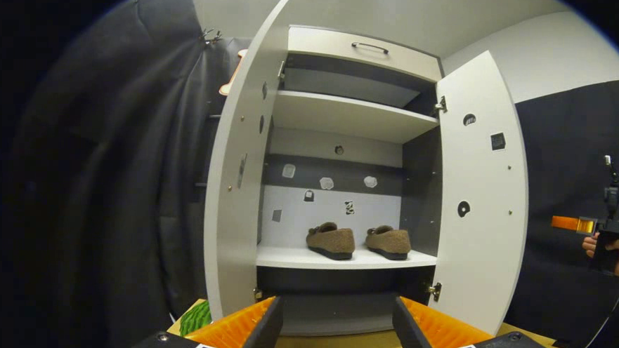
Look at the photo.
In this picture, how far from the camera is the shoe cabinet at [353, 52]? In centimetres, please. ~54.9 cm.
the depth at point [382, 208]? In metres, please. ~0.750 m.
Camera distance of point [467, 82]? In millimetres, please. ~416 mm.
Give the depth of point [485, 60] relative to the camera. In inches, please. ~13.2 in.
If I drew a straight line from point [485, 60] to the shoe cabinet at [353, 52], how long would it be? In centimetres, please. ~35.7 cm.
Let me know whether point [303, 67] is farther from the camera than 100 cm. Nope.
